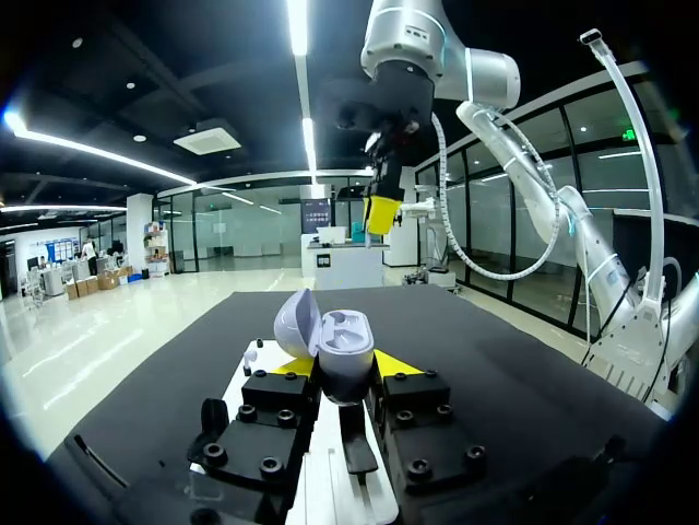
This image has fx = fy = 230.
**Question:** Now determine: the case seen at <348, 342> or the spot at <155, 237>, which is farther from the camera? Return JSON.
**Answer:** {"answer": "spot at <155, 237>"}

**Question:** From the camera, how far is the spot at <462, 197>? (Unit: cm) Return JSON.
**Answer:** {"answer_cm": 321.9}

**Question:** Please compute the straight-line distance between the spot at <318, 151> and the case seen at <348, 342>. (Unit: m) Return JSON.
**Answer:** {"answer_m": 4.338}

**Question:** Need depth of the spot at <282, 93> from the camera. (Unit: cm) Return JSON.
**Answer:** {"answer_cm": 207.5}

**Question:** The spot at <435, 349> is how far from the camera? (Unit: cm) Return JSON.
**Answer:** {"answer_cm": 32.7}

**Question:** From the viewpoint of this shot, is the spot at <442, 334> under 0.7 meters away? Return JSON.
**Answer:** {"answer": true}

